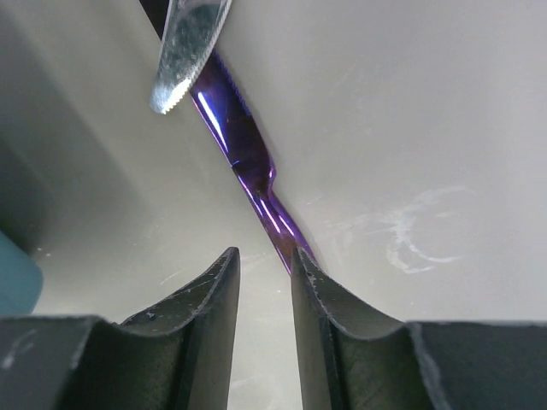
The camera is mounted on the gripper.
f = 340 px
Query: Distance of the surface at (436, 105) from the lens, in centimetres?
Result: ~15.2 cm
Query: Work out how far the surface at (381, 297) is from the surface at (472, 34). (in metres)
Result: ~0.145 m
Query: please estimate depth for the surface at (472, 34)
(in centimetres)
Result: ~13.8 cm
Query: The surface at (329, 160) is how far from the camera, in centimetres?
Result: ~16.3 cm
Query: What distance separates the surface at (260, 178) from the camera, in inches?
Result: ~6.5 in
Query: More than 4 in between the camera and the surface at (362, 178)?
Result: yep
